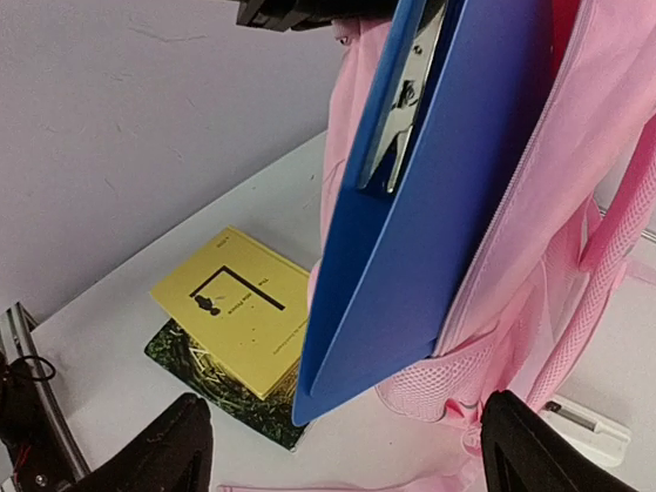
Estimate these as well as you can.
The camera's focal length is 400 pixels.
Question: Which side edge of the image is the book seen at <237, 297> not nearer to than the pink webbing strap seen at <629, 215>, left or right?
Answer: right

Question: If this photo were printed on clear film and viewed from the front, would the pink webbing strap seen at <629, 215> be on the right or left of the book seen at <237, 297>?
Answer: right

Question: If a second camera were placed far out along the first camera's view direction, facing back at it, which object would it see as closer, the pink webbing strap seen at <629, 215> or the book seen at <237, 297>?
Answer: the book

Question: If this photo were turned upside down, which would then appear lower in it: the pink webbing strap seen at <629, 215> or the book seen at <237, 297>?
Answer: the pink webbing strap

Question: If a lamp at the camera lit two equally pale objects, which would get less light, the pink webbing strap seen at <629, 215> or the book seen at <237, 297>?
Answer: the book

